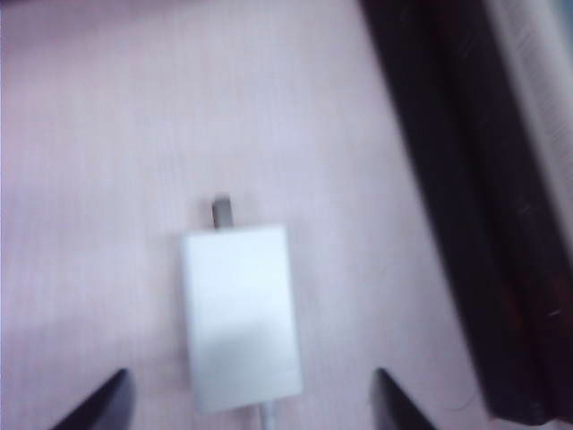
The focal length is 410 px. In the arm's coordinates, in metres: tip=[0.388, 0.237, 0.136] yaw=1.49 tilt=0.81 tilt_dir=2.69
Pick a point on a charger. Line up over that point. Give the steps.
Charger: pixel (240, 313)
Spot straight below the gripper: (210, 342)
Offset right in the image ≈ 0.010 m
Offset up in the image ≈ 0.011 m
Image right, in the arm's axes = (cos(yaw), sin(yaw)) = (cos(1.49), sin(1.49)) = (0.081, 0.997)
Image up, in the arm's axes = (-sin(yaw), cos(yaw)) = (-0.997, 0.081)
Move = offset right × image right + offset up × image up = 0.010 × (0.081, 0.997) + 0.011 × (-0.997, 0.081) = (-0.010, 0.011) m
Target = tip + move = (0.388, 0.237) + (-0.010, 0.011) = (0.378, 0.248) m
Distance to move = √((-0.010)² + 0.011²) = 0.015 m
Lined up to begin with (within 0.02 m)? 0.015 < 0.02, so yes
